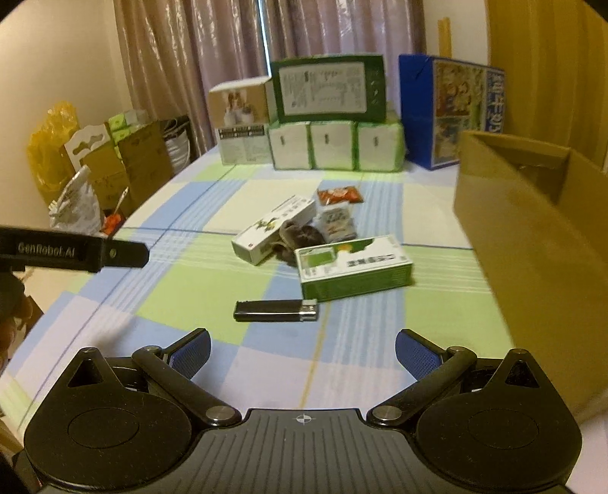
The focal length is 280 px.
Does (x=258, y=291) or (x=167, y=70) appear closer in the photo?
(x=258, y=291)

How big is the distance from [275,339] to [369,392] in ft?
0.322

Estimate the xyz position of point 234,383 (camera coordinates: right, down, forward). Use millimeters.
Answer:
(-57, 102, 220)

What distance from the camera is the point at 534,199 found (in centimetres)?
16.8

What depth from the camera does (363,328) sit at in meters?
0.253

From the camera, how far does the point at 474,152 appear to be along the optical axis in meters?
0.277

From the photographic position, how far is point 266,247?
344 mm

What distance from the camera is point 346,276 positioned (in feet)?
0.885

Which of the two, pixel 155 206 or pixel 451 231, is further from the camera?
pixel 155 206

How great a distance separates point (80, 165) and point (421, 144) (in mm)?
1467

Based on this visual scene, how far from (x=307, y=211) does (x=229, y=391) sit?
10.04 inches

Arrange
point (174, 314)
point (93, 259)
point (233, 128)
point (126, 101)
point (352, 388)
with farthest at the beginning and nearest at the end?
point (126, 101), point (233, 128), point (174, 314), point (352, 388), point (93, 259)

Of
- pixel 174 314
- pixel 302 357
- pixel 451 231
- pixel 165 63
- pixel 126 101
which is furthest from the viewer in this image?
pixel 126 101

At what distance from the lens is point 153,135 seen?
1167 millimetres

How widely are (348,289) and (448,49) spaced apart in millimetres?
994

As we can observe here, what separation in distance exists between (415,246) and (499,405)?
0.988 feet

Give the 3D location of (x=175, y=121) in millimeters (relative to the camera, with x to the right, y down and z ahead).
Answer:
(-715, -797, 1354)

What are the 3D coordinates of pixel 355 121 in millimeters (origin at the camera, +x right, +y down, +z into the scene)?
(94, -251, 457)

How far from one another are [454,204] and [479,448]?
0.401 metres

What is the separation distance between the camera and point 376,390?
0.203 metres

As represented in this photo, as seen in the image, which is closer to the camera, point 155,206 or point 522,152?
point 522,152

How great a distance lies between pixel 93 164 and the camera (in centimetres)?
96.2

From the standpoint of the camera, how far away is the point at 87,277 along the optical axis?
1.178 feet
